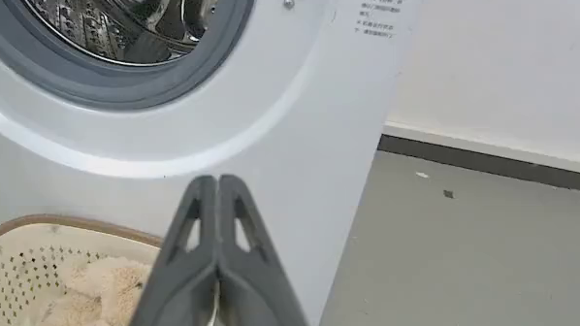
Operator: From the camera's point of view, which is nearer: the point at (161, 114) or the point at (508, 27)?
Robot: The point at (161, 114)
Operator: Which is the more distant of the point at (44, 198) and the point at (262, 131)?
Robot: The point at (44, 198)
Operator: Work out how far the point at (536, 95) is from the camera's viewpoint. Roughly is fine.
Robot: 37 inches
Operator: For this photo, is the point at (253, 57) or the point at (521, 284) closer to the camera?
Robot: The point at (253, 57)
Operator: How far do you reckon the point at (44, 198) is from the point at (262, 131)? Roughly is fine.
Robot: 13 inches
